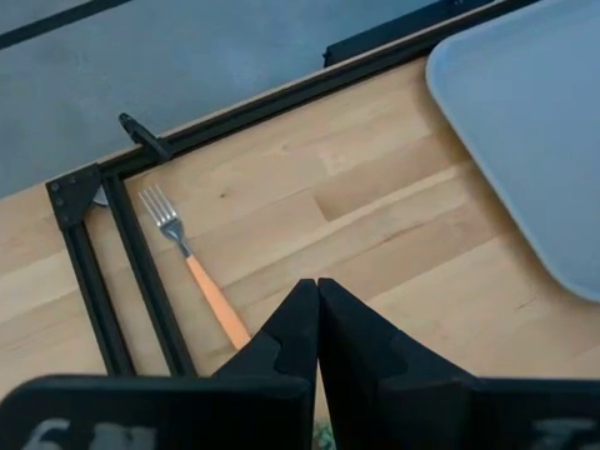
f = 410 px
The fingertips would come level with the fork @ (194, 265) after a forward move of 0.293 metres.
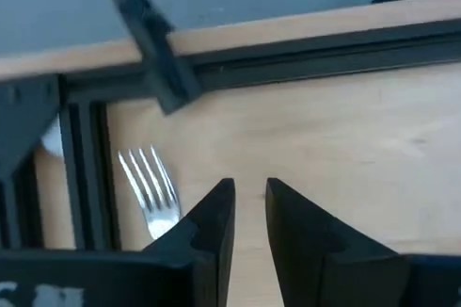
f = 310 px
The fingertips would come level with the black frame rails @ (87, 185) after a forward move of 0.061 metres.
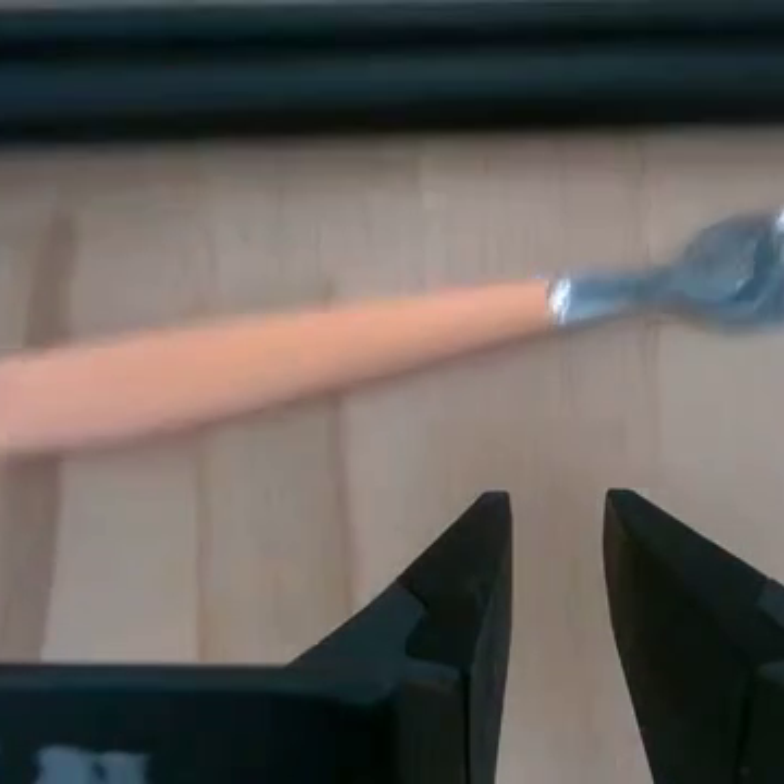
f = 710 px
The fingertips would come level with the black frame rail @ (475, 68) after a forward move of 0.051 metres.
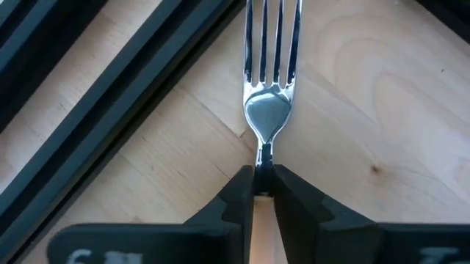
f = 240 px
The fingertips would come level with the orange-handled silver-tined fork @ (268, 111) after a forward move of 0.006 metres.
